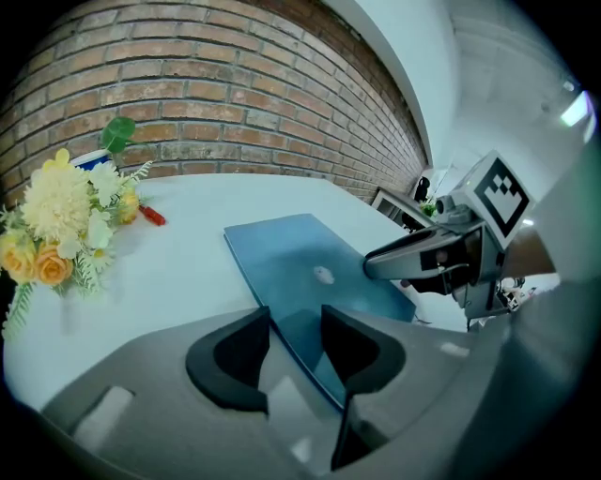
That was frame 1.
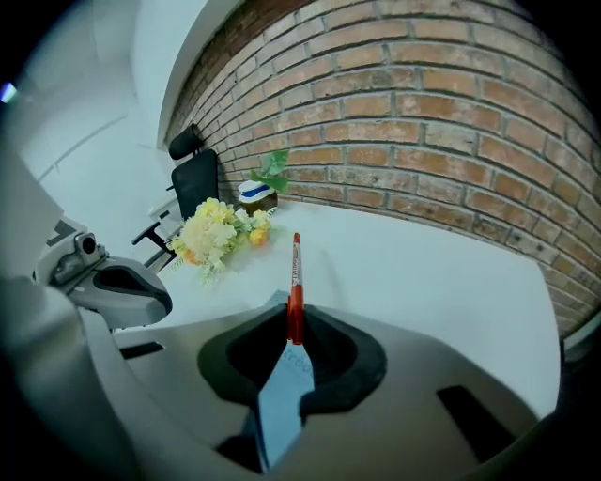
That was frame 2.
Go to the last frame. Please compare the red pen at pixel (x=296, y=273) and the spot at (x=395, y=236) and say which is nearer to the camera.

The closer one is the red pen at pixel (x=296, y=273).

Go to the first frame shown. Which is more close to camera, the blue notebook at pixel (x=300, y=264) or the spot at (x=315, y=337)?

Pretty sure it's the spot at (x=315, y=337).

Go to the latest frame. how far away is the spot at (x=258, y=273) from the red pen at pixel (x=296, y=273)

4.4 inches or so.

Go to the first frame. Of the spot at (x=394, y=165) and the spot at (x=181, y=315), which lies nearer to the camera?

The spot at (x=181, y=315), I think.

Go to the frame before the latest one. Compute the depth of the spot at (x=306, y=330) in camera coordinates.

Estimated at 4.0 inches.

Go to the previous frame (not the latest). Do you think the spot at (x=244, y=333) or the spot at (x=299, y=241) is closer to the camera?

It looks like the spot at (x=244, y=333) is nearer.

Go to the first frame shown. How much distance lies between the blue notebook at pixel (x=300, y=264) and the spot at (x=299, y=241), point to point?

approx 1.1 inches

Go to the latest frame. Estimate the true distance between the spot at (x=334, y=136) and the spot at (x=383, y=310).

The distance is about 15.7 inches.

